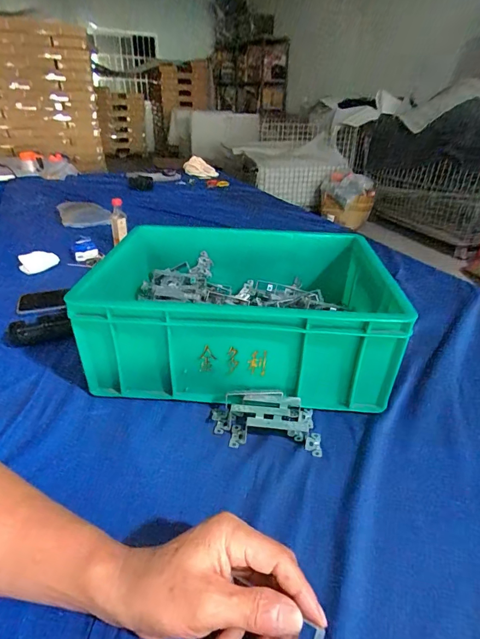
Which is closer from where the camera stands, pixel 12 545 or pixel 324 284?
pixel 12 545

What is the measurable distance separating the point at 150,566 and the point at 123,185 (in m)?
1.50

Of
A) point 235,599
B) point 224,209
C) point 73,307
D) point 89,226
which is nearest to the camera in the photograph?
point 235,599

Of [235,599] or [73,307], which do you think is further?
[73,307]

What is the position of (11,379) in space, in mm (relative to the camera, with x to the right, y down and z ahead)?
(-316, 84, 516)

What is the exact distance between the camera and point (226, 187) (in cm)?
155.8

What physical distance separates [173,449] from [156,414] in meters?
0.05

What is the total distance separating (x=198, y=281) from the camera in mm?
657

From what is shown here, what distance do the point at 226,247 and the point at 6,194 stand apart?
1190 millimetres

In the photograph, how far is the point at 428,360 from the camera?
23.40 inches

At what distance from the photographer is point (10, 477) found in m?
0.33

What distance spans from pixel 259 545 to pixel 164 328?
0.25m

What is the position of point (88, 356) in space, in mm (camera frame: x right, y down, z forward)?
(-192, 47, 474)

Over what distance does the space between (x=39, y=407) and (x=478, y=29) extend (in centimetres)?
284.0

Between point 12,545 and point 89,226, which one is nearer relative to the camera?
point 12,545

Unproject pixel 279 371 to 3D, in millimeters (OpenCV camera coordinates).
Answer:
(48, 65, 462)

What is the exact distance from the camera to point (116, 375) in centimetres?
48.0

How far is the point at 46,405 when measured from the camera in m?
0.48

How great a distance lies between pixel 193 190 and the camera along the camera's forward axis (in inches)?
60.15

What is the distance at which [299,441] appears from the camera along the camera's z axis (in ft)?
1.45

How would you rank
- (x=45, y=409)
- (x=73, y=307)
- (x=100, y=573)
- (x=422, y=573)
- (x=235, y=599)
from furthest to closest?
(x=45, y=409) > (x=73, y=307) > (x=422, y=573) > (x=100, y=573) > (x=235, y=599)

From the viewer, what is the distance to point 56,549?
27.5cm

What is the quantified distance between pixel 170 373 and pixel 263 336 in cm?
13.5
